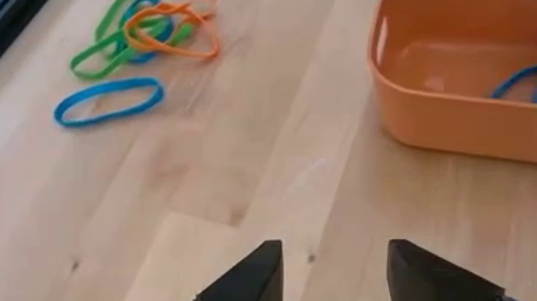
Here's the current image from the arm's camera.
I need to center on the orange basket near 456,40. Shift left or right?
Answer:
right
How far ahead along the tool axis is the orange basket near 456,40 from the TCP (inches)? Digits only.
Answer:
8.1
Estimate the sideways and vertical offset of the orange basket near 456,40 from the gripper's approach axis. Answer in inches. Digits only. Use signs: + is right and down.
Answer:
[3.7, -1.9]
